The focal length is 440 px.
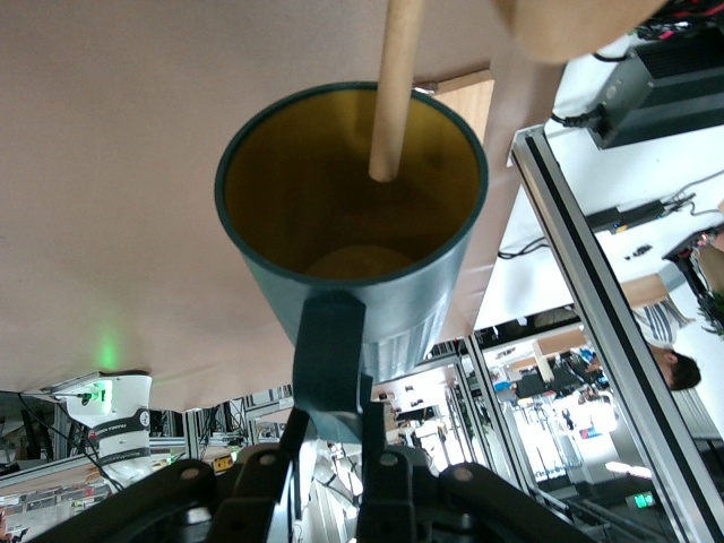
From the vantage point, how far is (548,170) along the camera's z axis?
0.563m

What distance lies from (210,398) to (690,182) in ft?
5.241

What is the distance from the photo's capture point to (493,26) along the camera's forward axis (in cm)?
41.5

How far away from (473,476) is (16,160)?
503 millimetres

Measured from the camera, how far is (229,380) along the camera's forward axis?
145.2 cm

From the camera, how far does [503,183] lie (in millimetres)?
697

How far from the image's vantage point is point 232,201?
0.136m

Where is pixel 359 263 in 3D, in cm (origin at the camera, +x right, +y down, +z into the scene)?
(-0.3, -0.6, 19.1)

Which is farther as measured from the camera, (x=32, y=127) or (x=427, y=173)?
(x=32, y=127)

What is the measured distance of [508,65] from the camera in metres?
0.465

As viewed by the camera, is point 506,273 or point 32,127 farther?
point 506,273

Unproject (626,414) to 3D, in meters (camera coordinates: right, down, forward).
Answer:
(0.285, 0.151, 0.475)

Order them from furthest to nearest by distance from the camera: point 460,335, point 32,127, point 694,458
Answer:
point 460,335, point 694,458, point 32,127

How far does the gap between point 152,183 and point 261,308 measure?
472 millimetres

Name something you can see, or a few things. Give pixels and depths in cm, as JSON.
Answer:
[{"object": "cup", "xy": [373, 300], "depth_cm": 11.6}, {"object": "thin wooden peg", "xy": [390, 102], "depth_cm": 12.7}]

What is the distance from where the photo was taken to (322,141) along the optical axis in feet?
0.509

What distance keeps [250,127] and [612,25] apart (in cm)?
10.4

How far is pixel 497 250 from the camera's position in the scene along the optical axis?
3.176 feet
